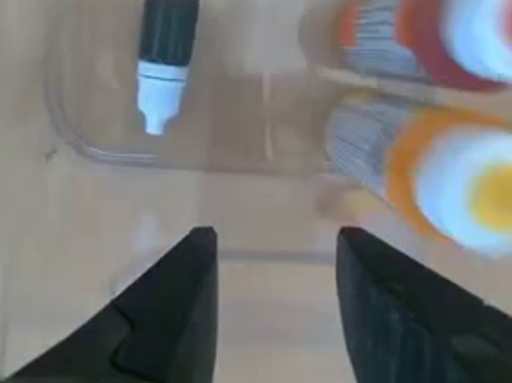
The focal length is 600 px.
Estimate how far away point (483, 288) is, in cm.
24.6
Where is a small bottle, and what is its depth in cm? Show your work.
Pixel: (171, 8)
Opposite edges: (139, 61), (188, 66)
Size in the image = sqrt((188 - 139)^2 + (66 - 61)^2) = 49 px
True size: about 1.7 cm
Distance = focal length * true size / size in the image = 600 * 1.7 / 49 = 20.8 cm
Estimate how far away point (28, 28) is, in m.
0.217
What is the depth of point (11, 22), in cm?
21.6
